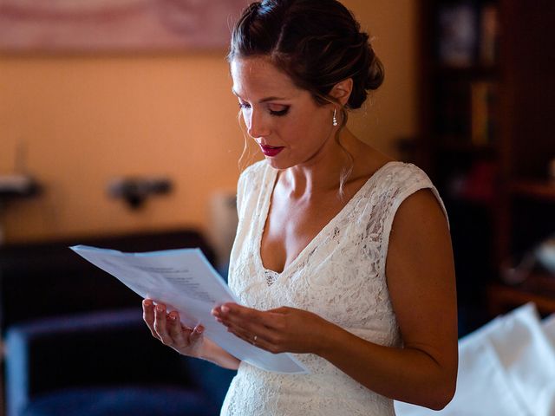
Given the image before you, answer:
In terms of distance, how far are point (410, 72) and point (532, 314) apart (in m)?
2.05

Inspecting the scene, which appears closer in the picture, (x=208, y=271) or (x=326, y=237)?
(x=208, y=271)

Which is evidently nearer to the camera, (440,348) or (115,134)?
(440,348)

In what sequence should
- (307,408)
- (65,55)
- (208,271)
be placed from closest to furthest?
(208,271) → (307,408) → (65,55)

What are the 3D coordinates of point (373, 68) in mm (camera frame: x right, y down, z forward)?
(154, -224, 1295)

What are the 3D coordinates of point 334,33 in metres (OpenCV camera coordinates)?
(0.08, -0.26, 1.20)

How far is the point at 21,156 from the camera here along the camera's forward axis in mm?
3330

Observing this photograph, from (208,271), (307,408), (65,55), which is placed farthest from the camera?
(65,55)

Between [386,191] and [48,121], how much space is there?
7.96 feet

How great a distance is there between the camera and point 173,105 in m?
3.52

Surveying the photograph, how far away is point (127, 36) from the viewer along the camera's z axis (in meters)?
3.37

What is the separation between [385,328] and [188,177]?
2.45 metres

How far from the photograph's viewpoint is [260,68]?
1196 mm

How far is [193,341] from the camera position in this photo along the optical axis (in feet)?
4.15

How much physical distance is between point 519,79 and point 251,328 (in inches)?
103

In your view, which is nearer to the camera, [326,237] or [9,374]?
[326,237]

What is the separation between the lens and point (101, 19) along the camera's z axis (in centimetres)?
332

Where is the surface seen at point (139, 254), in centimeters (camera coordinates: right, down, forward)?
(-18, 6, 105)

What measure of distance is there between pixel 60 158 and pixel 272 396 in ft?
7.66

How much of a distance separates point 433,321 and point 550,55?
2528 mm

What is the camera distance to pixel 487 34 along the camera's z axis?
3.55 m

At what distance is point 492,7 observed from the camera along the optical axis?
11.5 ft

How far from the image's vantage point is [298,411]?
1.26 metres
